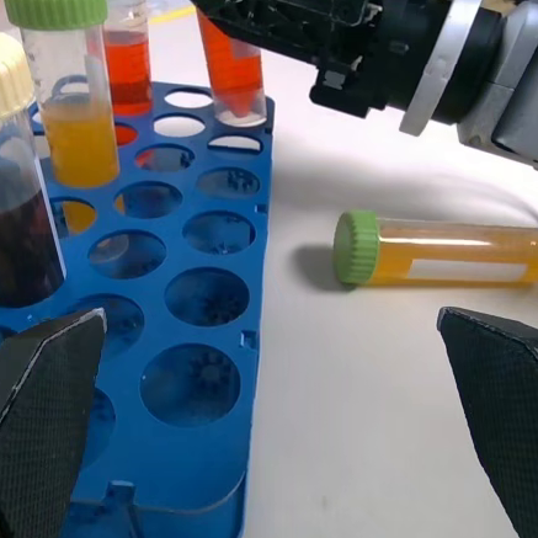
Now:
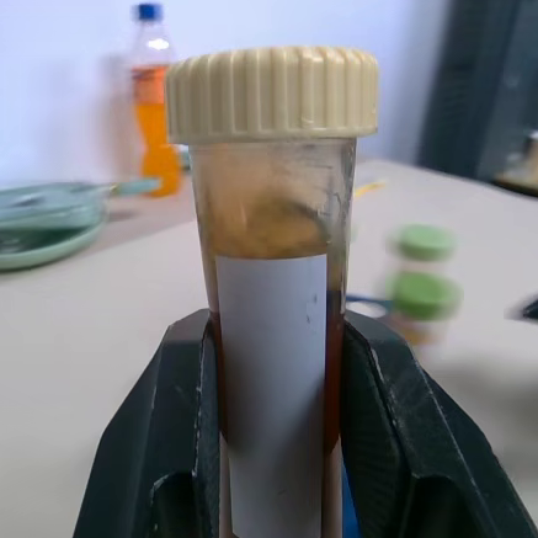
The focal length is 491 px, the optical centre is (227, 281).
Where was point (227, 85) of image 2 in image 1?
moved
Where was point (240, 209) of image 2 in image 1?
moved
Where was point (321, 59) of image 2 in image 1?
moved
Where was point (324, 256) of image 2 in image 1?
moved
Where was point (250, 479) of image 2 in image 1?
moved
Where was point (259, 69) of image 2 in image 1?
moved
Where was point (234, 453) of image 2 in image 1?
moved
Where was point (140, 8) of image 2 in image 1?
out of view
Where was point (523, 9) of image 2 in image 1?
out of view
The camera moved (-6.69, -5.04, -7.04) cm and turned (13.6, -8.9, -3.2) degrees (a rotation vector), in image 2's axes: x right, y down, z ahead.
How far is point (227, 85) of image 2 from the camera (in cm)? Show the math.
In image 1: it moved, so can't triangulate
Depth ≈ 6.7 cm
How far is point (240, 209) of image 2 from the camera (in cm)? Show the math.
In image 1: it moved, so can't triangulate
Depth ≈ 7.4 cm
